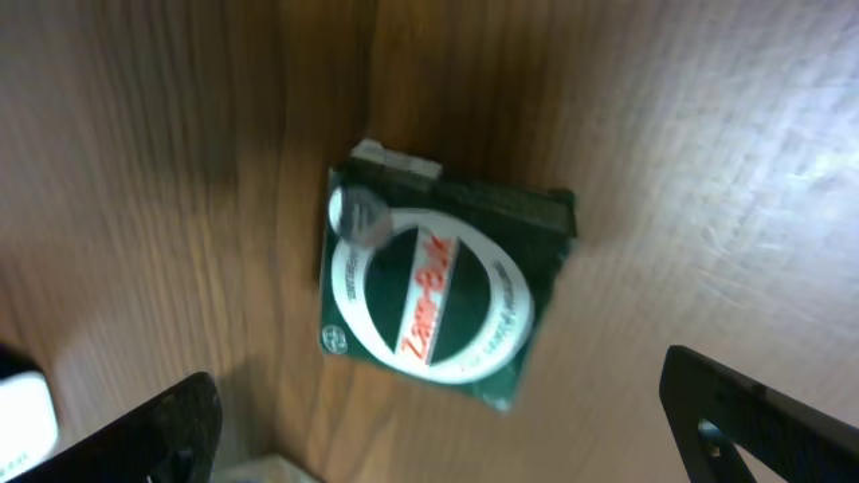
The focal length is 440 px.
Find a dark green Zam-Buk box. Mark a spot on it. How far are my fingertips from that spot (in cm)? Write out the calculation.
Where the fingertips would meet: at (424, 399), depth: about 9.5 cm
Dark green Zam-Buk box: at (446, 252), depth: about 11.0 cm
Ahead = object depth - fingertip depth = 11.0 - 9.5 = 1.5 cm
Right of the fingertips: about 0.5 cm
Down from the fingertips: about -3.2 cm
Distance = sqrt(ahead^2 + right^2 + down^2) = sqrt(1.5^2 + 0.5^2 + (-3.2)^2) = 3.6 cm
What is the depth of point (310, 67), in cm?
12.2
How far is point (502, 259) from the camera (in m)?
0.106
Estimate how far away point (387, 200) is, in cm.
10.7
